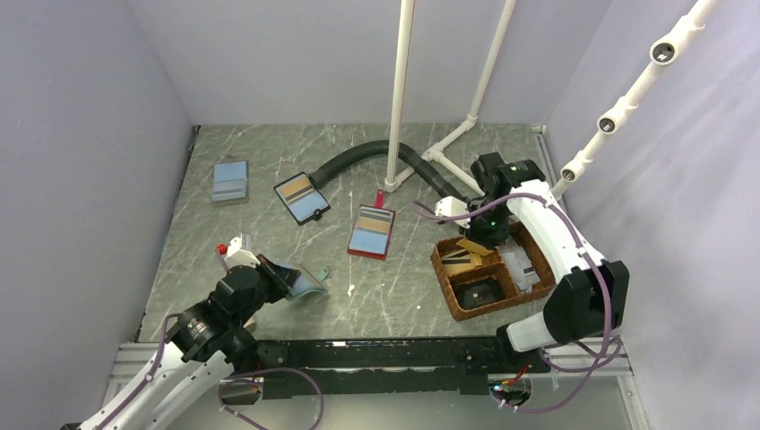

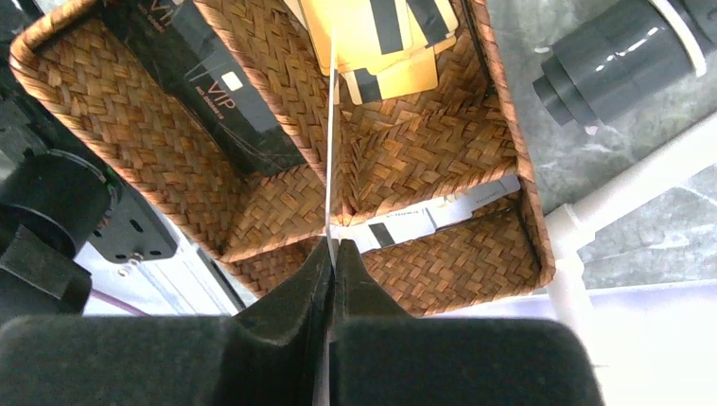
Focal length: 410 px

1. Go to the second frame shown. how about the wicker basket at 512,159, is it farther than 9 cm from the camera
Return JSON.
{"answer": true}
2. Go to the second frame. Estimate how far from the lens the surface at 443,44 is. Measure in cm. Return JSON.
{"answer_cm": 23.3}
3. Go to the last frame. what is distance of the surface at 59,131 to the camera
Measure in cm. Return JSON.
{"answer_cm": 27.4}
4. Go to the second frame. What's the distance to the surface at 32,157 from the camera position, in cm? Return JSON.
{"answer_cm": 27.0}
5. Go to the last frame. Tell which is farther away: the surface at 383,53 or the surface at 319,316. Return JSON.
{"answer": "surface at 383,53"}
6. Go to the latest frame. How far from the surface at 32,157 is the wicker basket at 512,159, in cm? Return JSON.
{"answer_cm": 30.3}
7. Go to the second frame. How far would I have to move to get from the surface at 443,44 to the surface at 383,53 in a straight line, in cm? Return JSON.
{"answer_cm": 3.4}
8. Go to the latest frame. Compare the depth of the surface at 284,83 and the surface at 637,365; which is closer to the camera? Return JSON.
{"answer": "surface at 284,83"}
